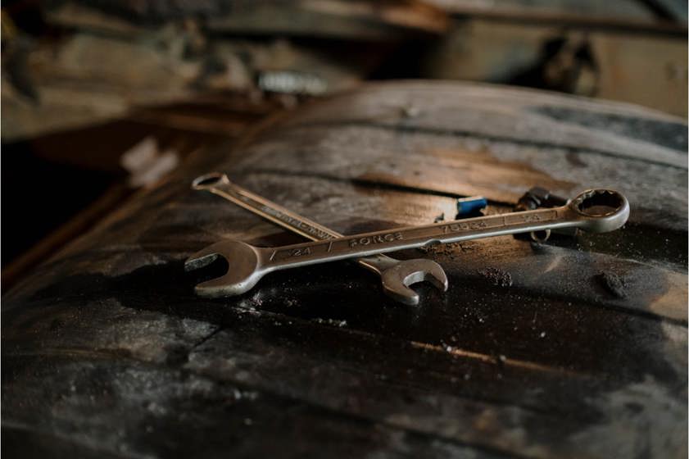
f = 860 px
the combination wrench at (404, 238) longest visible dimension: 273 mm.
